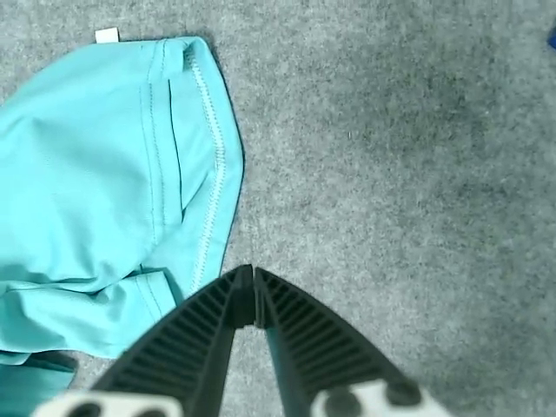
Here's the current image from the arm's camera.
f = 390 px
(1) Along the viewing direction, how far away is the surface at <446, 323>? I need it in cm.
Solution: About 24.0 cm from the camera.
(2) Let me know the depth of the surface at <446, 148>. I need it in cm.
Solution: Looks like 21.0 cm.
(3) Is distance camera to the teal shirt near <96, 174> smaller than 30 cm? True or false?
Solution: True
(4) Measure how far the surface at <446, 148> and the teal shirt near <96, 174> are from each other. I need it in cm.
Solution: About 18.2 cm, straight-line.
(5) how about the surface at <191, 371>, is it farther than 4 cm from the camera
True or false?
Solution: True
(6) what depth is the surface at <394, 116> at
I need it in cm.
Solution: Somewhere near 20.6 cm.
